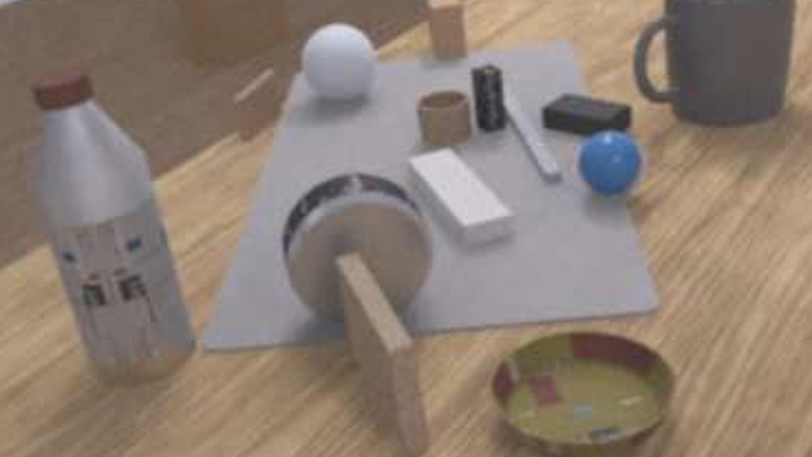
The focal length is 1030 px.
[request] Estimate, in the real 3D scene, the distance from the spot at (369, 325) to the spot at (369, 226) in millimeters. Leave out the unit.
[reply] 83
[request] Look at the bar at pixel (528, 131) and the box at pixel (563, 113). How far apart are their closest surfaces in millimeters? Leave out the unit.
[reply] 10
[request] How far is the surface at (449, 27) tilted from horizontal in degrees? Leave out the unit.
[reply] 90
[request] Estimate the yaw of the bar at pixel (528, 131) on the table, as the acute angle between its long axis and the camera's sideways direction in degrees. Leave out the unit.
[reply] 83
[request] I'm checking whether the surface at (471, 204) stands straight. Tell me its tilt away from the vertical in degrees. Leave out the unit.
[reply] 90
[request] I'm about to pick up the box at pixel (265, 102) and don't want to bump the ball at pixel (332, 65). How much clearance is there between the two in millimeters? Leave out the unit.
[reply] 24
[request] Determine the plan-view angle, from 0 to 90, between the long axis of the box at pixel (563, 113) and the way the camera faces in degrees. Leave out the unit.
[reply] 43
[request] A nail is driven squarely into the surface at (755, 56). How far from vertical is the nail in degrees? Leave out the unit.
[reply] 88
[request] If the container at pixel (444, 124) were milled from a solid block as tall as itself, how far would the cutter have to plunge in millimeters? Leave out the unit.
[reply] 27
